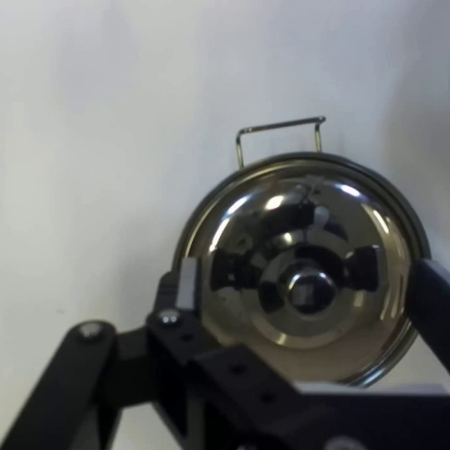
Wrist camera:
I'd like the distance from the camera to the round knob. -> about 169 millimetres
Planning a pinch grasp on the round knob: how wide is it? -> about 17 millimetres
